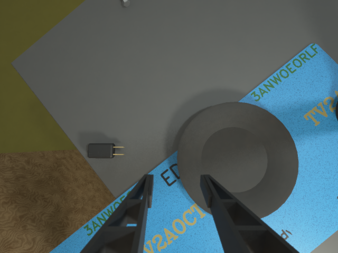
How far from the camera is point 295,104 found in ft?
0.97

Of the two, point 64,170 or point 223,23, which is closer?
point 223,23

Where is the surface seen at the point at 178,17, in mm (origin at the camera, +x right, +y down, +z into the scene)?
(18, -212, 328)

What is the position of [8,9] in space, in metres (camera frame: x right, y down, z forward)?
(-1.116, -0.815, 1.175)

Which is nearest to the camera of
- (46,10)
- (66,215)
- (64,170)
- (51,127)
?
(66,215)

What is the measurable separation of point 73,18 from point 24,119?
3.459 feet

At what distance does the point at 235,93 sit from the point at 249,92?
0.03 meters

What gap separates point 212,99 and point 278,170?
160 millimetres

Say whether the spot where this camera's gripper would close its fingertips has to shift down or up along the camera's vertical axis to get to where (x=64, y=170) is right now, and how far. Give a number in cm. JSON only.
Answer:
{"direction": "down", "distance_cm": 15.7}

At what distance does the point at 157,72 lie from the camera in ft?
1.05

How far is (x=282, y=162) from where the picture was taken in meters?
0.28

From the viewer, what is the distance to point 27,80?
0.34 metres

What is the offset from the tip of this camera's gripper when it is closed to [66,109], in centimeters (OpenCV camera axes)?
(-20.2, -6.9, 21.0)

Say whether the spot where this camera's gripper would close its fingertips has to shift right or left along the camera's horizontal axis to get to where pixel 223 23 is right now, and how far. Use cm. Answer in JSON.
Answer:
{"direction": "right", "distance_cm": 9.8}

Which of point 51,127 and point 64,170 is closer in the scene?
point 64,170

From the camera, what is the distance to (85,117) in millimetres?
320

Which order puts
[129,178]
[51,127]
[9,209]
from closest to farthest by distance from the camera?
[129,178] < [9,209] < [51,127]

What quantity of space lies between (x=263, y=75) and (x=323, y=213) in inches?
9.82

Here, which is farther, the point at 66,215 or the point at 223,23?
the point at 66,215

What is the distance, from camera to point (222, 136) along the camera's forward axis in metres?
0.29

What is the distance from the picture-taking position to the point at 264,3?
31.9 cm

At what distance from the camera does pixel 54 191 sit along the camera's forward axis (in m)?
0.61

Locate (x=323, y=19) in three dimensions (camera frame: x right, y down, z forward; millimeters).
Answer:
(281, -196, 309)

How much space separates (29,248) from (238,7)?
727 millimetres

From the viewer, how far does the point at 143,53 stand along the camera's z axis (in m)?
0.33

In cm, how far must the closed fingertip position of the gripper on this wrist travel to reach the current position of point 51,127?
120.9

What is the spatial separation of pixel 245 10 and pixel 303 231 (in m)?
0.40
